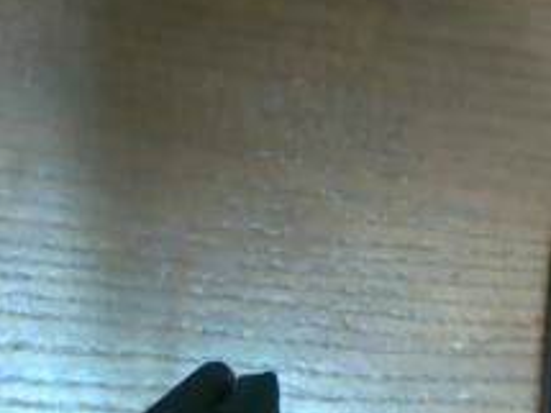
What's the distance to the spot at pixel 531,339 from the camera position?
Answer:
6.8 inches
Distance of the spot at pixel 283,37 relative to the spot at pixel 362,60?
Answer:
0.6 inches
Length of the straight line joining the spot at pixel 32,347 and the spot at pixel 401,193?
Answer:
2.9 inches
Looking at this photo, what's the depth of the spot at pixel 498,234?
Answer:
6.6 inches
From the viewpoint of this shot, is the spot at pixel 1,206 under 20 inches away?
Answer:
yes
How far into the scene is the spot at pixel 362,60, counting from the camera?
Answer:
6.4 inches
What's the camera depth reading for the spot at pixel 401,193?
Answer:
6.5 inches
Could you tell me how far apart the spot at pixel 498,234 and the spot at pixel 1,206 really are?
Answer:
3.7 inches
